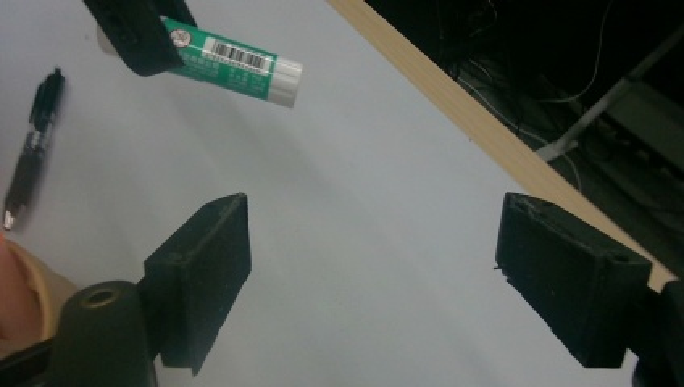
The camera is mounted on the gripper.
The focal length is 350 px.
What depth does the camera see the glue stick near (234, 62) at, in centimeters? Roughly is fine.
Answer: 17 cm.
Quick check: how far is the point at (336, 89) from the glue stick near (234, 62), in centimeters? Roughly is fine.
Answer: 20 cm.
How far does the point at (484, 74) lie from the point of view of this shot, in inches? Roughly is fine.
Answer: 65 in.
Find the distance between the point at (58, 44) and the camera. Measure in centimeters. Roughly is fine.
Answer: 30 cm.
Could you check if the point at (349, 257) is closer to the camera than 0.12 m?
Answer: No.
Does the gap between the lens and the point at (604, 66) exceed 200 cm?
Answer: No.
